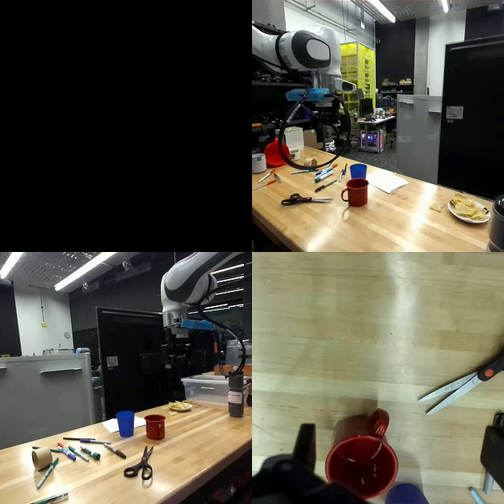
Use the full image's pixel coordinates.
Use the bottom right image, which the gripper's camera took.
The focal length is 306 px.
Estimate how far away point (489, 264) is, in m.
0.38
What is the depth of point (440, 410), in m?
0.44
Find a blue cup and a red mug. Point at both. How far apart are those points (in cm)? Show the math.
Blue cup: at (407, 496), depth ≈ 44.8 cm
Red mug: at (361, 465), depth ≈ 44.7 cm
Difference in the image plane ≈ 8.1 cm
Depth difference = 44.8 - 44.7 = 0.1 cm
Distance = √(difference in the image plane² + depth difference²) = √(8.1² + 0.1²) = 8.1 cm
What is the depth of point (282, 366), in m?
0.42
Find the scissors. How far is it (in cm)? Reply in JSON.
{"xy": [488, 371], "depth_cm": 41.0}
